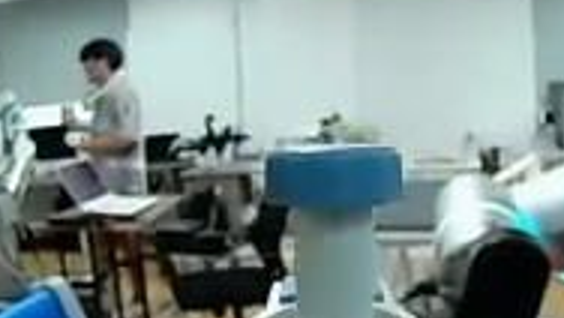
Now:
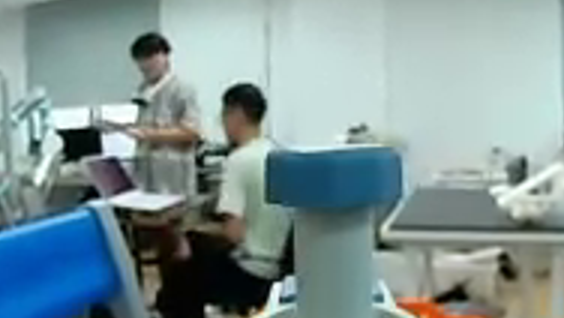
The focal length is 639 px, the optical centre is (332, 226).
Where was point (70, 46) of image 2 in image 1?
[40, 42]
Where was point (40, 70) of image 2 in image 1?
[11, 68]
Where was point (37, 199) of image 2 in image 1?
[11, 205]
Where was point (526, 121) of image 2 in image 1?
[499, 107]
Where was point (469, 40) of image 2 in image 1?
[439, 27]
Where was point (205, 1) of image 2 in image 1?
out of view
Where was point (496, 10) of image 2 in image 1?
out of view
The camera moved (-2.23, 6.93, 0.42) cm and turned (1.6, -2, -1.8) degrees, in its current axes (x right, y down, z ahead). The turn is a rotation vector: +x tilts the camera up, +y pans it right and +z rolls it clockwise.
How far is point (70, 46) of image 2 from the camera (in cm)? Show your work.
In image 1: (40, 42)
Lens distortion: too large to triangulate
Depth by eye ≈ 584.1 cm
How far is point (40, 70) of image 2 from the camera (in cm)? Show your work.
In image 1: (11, 68)
Lens distortion: too large to triangulate
Depth by eye ≈ 592.8 cm
